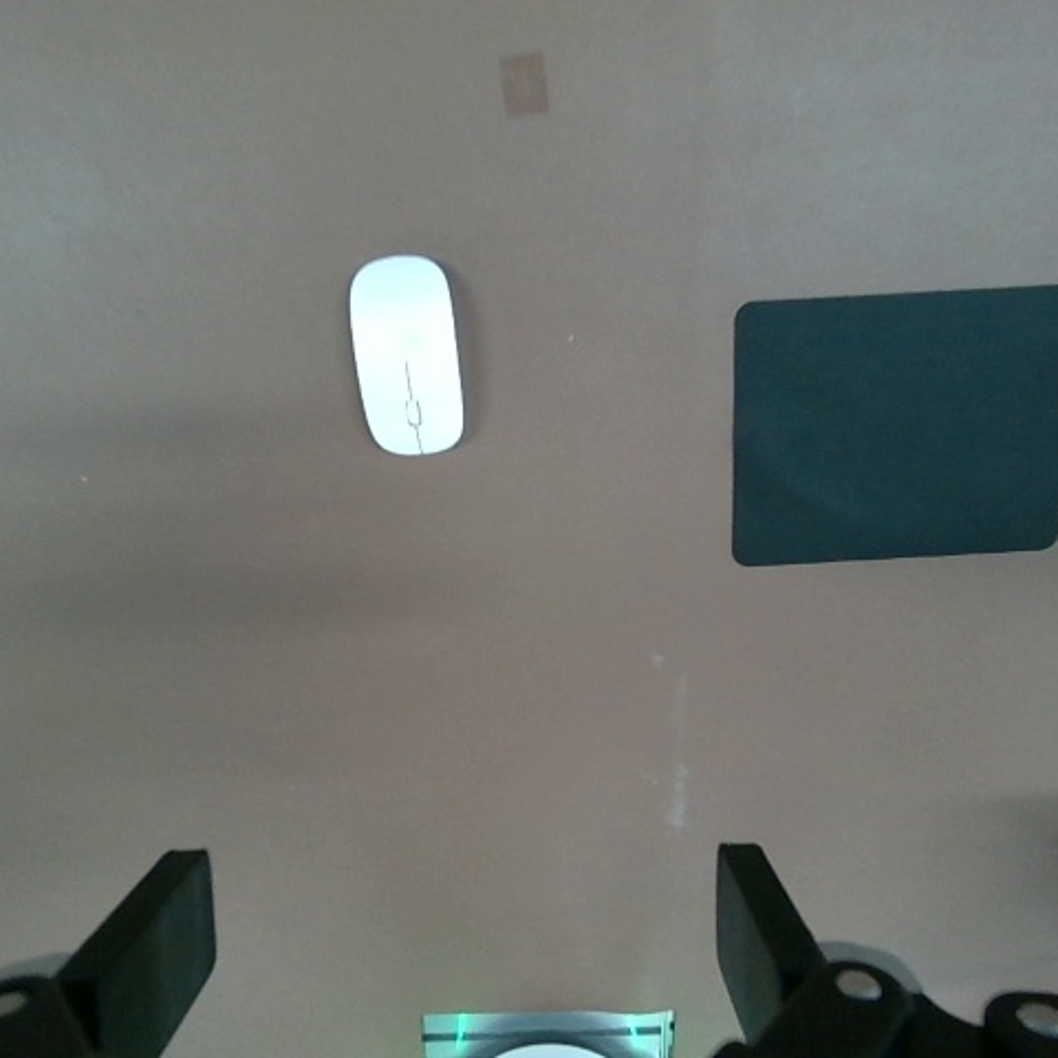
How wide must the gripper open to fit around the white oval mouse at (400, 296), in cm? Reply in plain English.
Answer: Around 5.9 cm, I'd say.
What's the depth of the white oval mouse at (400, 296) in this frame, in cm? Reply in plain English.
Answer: Looks like 48.3 cm.
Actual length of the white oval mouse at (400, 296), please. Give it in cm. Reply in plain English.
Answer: It measures roughly 11.4 cm.
